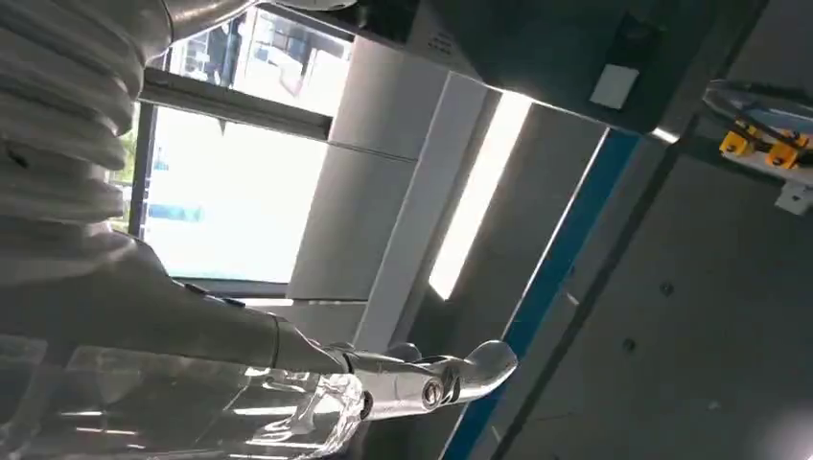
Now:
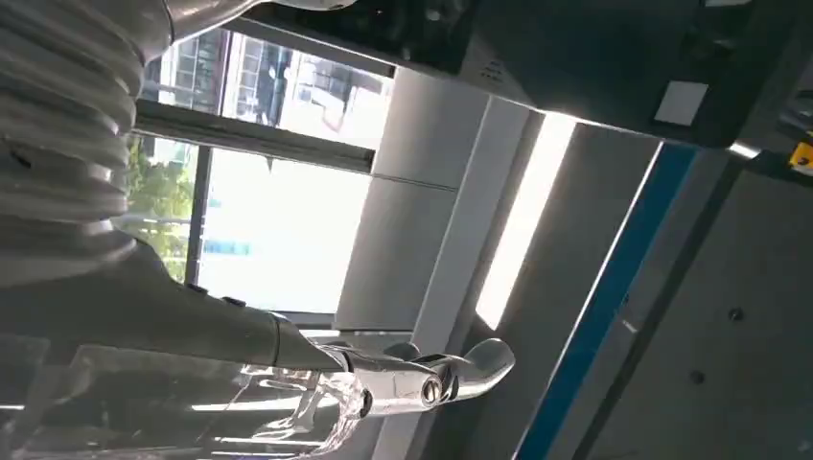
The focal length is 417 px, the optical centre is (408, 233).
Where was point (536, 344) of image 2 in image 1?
[486, 314]
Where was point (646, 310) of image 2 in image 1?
[588, 283]
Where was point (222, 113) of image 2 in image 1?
[169, 68]
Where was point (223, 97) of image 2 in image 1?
[170, 50]
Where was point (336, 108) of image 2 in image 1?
[294, 71]
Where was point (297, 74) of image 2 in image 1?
[253, 31]
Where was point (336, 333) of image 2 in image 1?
[290, 302]
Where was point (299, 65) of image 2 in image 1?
[255, 21]
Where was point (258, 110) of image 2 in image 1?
[209, 67]
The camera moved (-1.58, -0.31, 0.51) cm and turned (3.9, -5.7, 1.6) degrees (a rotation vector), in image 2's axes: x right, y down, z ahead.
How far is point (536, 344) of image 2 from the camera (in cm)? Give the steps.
Same point in image 1: (486, 314)
Lens distortion: small
Without the rotation = (486, 314) rotated by (-3.9, 5.7, -1.6) degrees = (534, 343)
Shift in x = 534 - 536 = -2 px, too small to triangulate
Depth ≈ 325.1 cm
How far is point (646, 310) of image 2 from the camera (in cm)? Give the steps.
Same point in image 1: (588, 283)
Lens distortion: small
Without the rotation = (588, 283) rotated by (-3.9, 5.7, -1.6) degrees = (644, 309)
Shift in x = 644 - 646 = -2 px, too small to triangulate
Depth ≈ 209.9 cm
